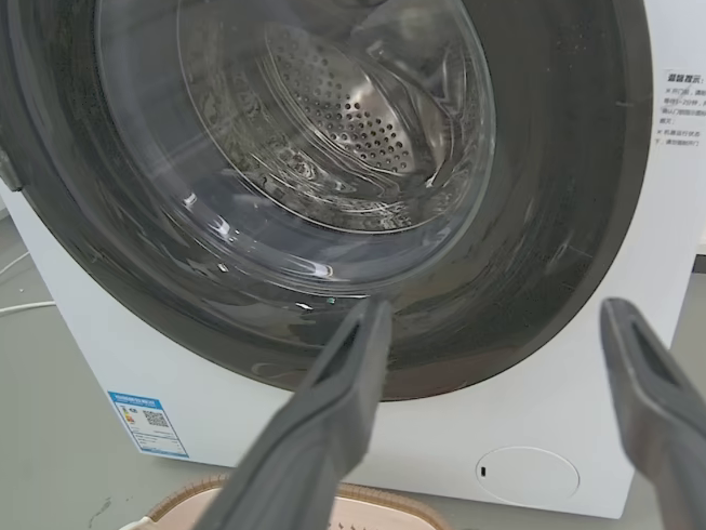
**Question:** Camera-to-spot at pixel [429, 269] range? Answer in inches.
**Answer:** 17.0 inches

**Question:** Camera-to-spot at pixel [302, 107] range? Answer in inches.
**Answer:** 18.2 inches

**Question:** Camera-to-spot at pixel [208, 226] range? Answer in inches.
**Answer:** 19.8 inches

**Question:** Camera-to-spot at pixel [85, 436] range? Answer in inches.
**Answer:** 33.9 inches

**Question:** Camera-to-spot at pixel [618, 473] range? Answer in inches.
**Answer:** 20.0 inches

